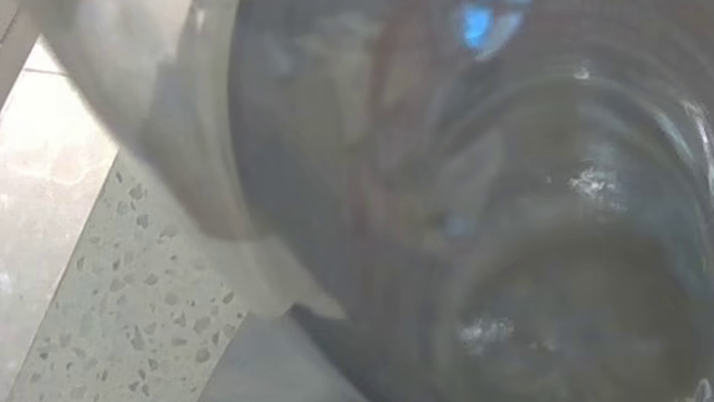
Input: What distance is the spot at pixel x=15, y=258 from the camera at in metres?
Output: 1.3 meters.
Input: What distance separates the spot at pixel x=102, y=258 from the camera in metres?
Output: 0.2 meters.
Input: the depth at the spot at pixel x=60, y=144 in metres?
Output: 1.4 meters.
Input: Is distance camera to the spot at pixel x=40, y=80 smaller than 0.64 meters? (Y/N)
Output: N.
